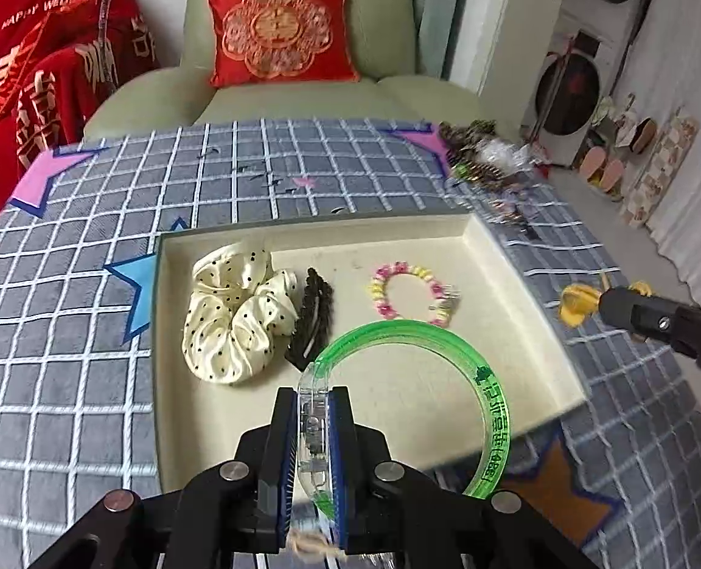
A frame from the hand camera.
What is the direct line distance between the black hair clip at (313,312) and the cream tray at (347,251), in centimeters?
8.9 centimeters
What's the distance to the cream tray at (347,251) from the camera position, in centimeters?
32.9 centimeters
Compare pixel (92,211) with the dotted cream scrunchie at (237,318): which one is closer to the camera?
the dotted cream scrunchie at (237,318)
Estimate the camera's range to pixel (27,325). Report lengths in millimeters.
224 millimeters
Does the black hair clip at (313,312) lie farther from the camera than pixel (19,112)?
no
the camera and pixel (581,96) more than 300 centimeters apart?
no
